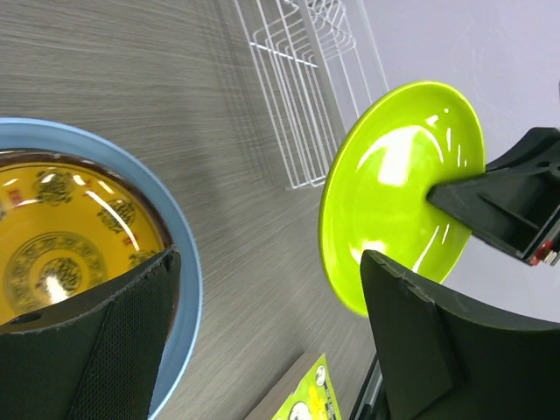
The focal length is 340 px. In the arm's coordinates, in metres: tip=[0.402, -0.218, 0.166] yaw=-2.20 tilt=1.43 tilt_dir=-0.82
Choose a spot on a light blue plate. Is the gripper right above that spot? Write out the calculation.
Light blue plate: at (22, 133)
Where the gripper would land: (95, 299)
Gap right in the image ~ -0.076 m
Gap up in the image ~ 0.076 m
Image right, in the arm's axes = (cos(yaw), sin(yaw)) = (cos(-2.20), sin(-2.20)) = (-0.589, -0.808)
Image up, in the arm's axes = (-sin(yaw), cos(yaw)) = (0.808, -0.589)
Move = gap right * image right + gap up * image up = -0.076 * (-0.589, -0.808) + 0.076 * (0.808, -0.589) = (0.106, 0.017) m
Goal = tip + move = (0.402, -0.218) + (0.106, 0.017) = (0.508, -0.201) m
Distance to move = sqrt(0.106**2 + 0.017**2) = 0.107 m
Lined up (within 0.02 m)? 0.107 >= 0.02, so no
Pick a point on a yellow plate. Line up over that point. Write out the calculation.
Yellow plate: at (79, 227)
Where the gripper would land: (95, 299)
Gap right in the image ~ -0.029 m
Gap up in the image ~ 0.037 m
Image right, in the arm's axes = (cos(yaw), sin(yaw)) = (cos(-2.20), sin(-2.20)) = (-0.589, -0.808)
Image up, in the arm's axes = (-sin(yaw), cos(yaw)) = (0.808, -0.589)
Move = gap right * image right + gap up * image up = -0.029 * (-0.589, -0.808) + 0.037 * (0.808, -0.589) = (0.047, 0.002) m
Goal = tip + move = (0.402, -0.218) + (0.047, 0.002) = (0.449, -0.216) m
Distance to move = sqrt(0.047**2 + 0.002**2) = 0.047 m
Already lined up (within 0.02 m)? 0.047 >= 0.02, so no
